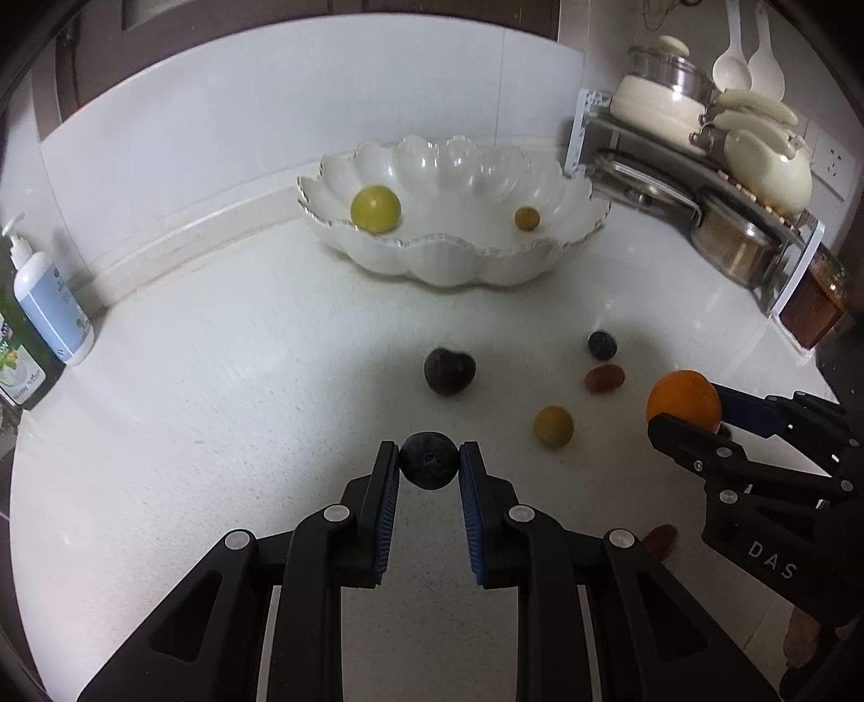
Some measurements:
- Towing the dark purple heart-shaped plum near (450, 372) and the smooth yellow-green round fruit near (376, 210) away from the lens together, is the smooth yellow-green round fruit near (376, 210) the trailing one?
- no
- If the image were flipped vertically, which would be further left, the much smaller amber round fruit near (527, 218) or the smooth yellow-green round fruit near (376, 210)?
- the smooth yellow-green round fruit
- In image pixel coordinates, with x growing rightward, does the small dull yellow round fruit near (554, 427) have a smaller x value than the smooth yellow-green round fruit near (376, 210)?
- no
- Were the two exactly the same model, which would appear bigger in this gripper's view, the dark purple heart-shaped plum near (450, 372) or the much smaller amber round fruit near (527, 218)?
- the dark purple heart-shaped plum
